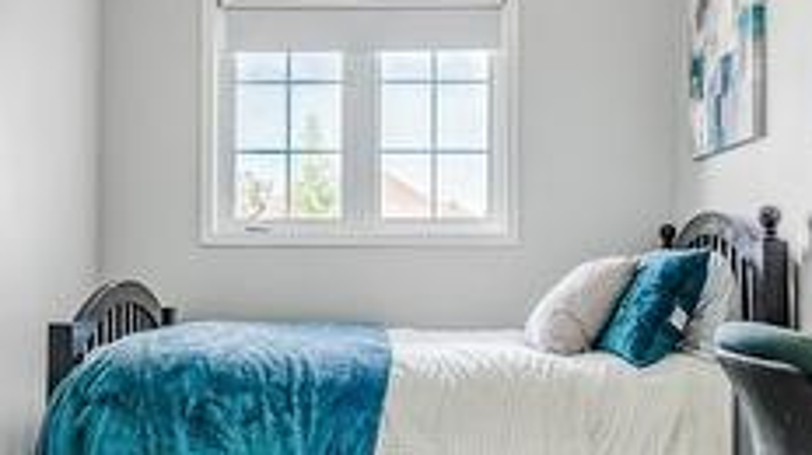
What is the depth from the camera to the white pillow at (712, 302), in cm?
330.6
